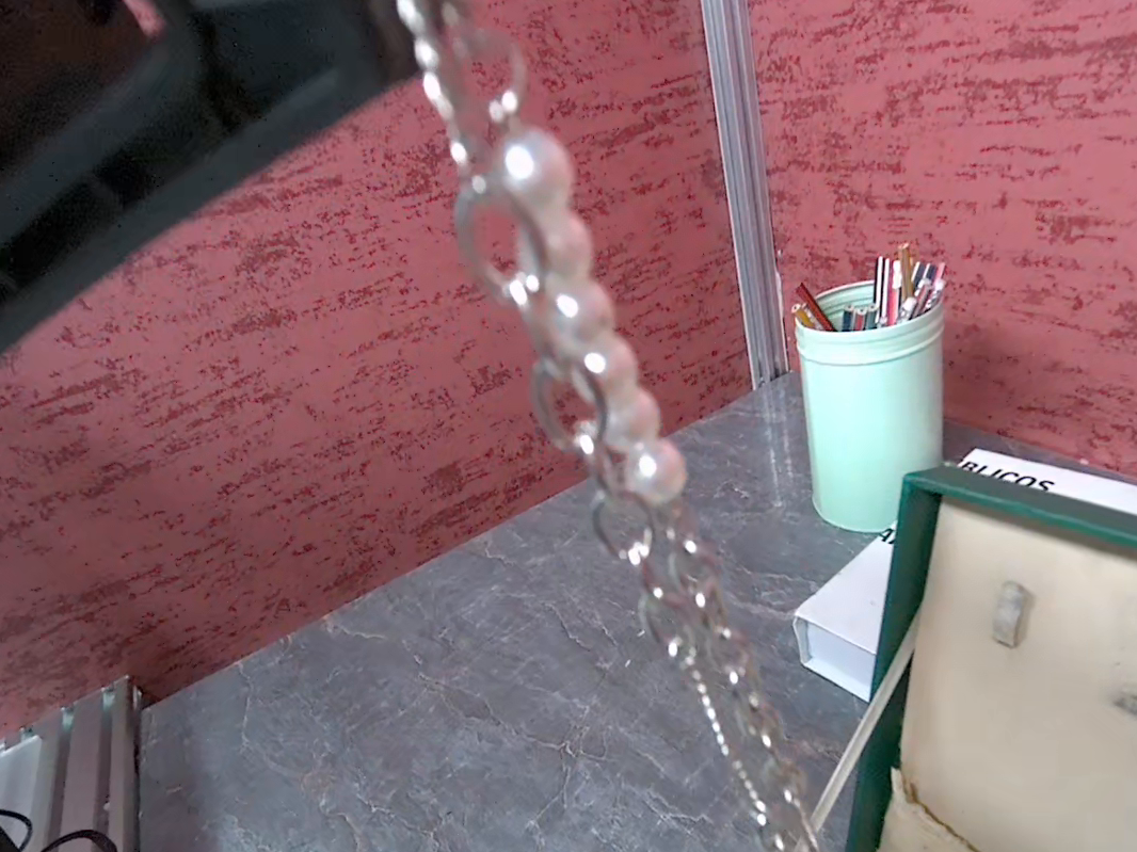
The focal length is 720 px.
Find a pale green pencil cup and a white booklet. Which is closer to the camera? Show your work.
Pale green pencil cup: at (868, 373), depth ≈ 50.2 cm
White booklet: at (841, 617), depth ≈ 43.8 cm
Comparison: 43.8 < 50.2
Closer: white booklet
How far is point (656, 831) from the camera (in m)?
0.393
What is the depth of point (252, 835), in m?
0.450
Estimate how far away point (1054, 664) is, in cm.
23.4
